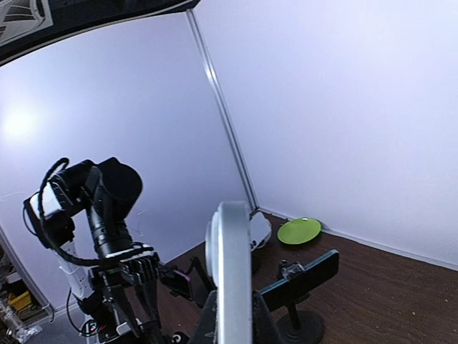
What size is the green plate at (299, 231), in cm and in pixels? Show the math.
True span ≈ 15.0 cm
Opposite edges: (278, 238), (320, 224)
Span in the image = √((320 - 278)² + (238 - 224)²) = 44 px
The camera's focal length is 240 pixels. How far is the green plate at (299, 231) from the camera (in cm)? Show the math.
Distance from the camera = focal length · true span / span in the image = 240 · 15.0 / 44 = 81.8 cm
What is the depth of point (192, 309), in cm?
60.3
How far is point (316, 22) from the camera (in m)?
0.52
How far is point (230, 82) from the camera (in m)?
0.92
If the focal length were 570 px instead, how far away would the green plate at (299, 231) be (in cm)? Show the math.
Distance from the camera = focal length · true span / span in the image = 570 · 15.0 / 44 = 194.3 cm
